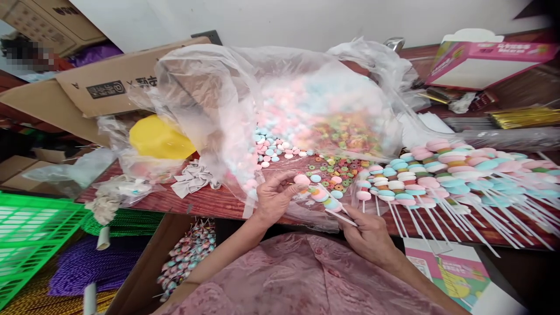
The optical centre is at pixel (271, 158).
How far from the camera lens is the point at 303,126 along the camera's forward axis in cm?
42.3

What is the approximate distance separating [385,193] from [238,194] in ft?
1.112

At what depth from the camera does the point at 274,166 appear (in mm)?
422

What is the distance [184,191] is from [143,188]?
147 millimetres

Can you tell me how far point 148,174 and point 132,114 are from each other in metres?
0.357

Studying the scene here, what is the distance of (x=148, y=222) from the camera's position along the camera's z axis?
2.539ft

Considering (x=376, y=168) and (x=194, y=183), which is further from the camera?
(x=194, y=183)

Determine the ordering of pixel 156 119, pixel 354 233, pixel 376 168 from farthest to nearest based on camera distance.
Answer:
pixel 156 119, pixel 376 168, pixel 354 233

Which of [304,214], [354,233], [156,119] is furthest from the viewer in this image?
[156,119]

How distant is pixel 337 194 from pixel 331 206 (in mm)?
93

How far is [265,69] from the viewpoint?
363 mm

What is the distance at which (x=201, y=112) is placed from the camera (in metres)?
0.293

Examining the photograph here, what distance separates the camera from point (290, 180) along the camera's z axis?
0.286 metres

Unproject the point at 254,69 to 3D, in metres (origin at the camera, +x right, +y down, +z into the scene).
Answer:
(-0.044, -0.306, 0.354)

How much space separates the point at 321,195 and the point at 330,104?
0.378 metres

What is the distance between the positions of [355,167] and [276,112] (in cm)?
32.1

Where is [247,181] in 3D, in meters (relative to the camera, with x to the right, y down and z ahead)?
(-0.068, 0.082, 0.380)

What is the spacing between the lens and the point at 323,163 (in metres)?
0.400

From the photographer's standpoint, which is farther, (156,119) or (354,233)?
(156,119)

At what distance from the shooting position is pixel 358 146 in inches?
13.89

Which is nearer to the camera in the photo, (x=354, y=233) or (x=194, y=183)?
(x=354, y=233)

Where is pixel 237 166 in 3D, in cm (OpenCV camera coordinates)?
(-9.2, 2.8, 36.5)

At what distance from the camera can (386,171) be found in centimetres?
31.4
